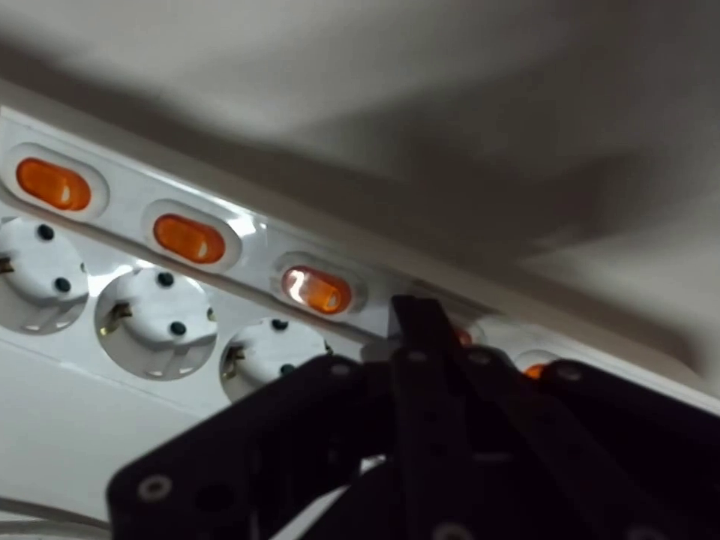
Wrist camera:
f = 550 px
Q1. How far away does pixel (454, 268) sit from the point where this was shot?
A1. Approx. 0.202 m.

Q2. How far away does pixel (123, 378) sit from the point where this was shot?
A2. Approx. 0.177 m.

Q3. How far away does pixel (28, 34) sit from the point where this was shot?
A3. Approx. 0.174 m.

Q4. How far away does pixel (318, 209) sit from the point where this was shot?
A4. Approx. 0.196 m.

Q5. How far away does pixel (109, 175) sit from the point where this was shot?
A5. Approx. 0.157 m.

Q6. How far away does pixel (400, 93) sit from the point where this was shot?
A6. Approx. 0.186 m.

